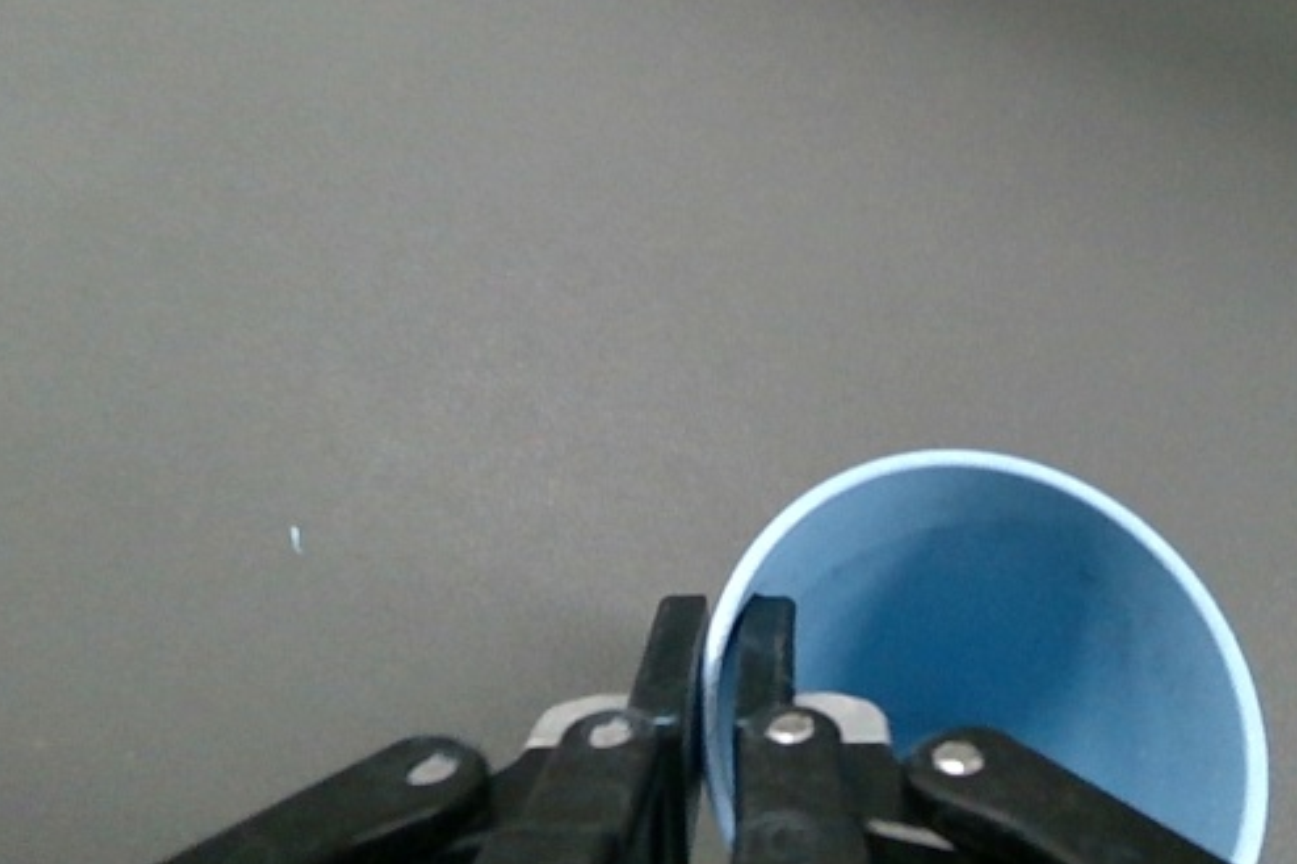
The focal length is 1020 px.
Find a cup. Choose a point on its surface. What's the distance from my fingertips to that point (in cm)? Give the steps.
Where the fingertips would meet: pixel (729, 703), depth ≈ 16.4 cm
Cup: pixel (975, 589), depth ≈ 18.5 cm
Ahead = object depth − fingertip depth = 18.5 − 16.4 = 2.1 cm
Right of the fingertips ≈ 4.4 cm
Down from the fingertips ≈ -1.3 cm
Straight-line distance = √(ahead² + right² + down²) = √(2.1² + 4.4² + (-1.3)²) = 5.0 cm
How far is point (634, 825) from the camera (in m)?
0.102
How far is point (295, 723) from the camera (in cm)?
26.9
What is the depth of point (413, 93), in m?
0.371
